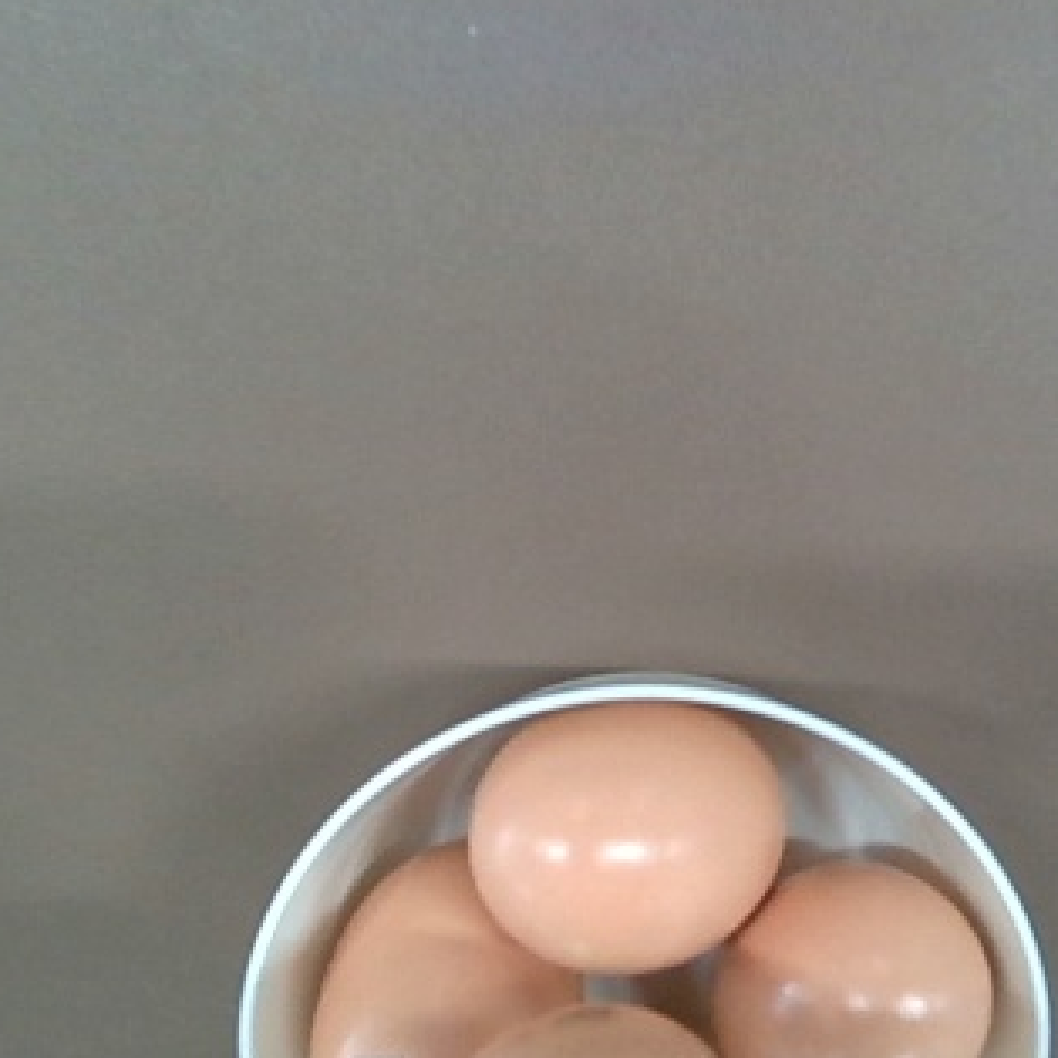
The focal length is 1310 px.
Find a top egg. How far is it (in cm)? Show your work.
Location: (628, 817)
Edges: (470, 837), (783, 837)
Size in the image = 783 − 470 = 313 px
Physical size ≈ 4.7 cm
Distance = focal length × physical size / size in the image = 1310 × 4.7 / 313 = 19.7 cm
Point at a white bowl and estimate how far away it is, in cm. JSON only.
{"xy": [854, 793], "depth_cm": 21.1}
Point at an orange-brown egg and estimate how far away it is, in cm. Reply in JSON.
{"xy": [426, 978], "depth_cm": 19.1}
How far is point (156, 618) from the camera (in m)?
0.22
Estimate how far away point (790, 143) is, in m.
0.20
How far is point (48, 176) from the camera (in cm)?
19.8
